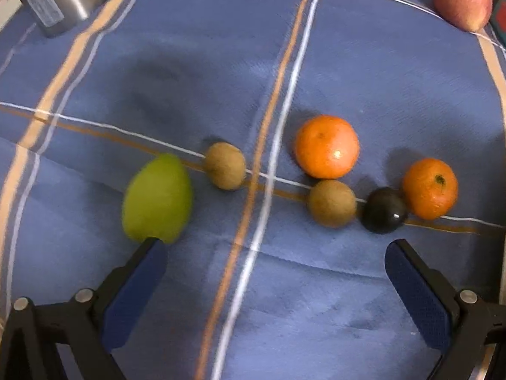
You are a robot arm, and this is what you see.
Question: Where, left or right, would the green fruit at (x=158, y=197) be in a top-bottom flipped copy of the picture?
A. right
B. left
Answer: B

Question: In pixel coordinates, is x of the green fruit at (x=158, y=197) minus x of the orange at (x=327, y=143) positive or negative?
A. negative
B. positive
Answer: A

Question: Rotating the image by a half turn, which half holds the dark fruit at (x=384, y=213), left or right?
A. right
B. left
Answer: B

Question: With image rows numbered from the top starting at zero, is the row number of the dark fruit at (x=384, y=213) larger than that of the orange at (x=327, y=143)?
A. no
B. yes
Answer: B

Question: Of the left or right border of the picture, which does the dark fruit at (x=384, y=213) sit away from?
A. right
B. left
Answer: B

